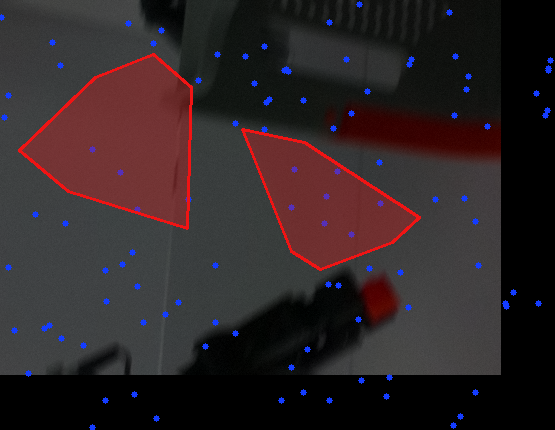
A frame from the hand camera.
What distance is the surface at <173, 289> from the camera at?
93.1 cm
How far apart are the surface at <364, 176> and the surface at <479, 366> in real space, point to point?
18.9 cm
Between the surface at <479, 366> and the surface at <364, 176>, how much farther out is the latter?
12.3 cm
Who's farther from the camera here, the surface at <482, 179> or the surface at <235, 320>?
the surface at <235, 320>
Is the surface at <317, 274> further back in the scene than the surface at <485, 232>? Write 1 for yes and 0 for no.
1
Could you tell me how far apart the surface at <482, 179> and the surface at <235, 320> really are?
36.6 cm
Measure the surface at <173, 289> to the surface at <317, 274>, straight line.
31.6 cm
